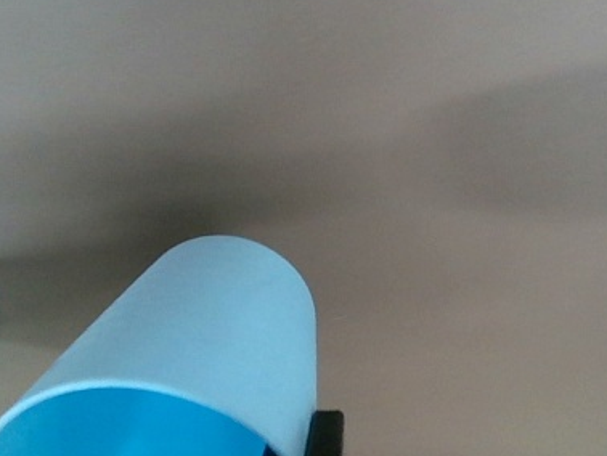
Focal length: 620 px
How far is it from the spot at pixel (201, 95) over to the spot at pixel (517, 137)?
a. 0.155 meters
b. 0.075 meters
a
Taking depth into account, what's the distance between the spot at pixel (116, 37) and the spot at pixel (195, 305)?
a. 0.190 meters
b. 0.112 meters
a
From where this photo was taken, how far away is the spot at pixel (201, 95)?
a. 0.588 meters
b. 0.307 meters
b
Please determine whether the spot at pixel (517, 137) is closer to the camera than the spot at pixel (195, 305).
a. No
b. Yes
a
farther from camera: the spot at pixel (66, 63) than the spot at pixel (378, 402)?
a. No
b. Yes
a
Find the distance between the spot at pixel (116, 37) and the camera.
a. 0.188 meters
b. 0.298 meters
b
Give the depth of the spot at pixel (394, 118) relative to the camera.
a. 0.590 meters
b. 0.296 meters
b
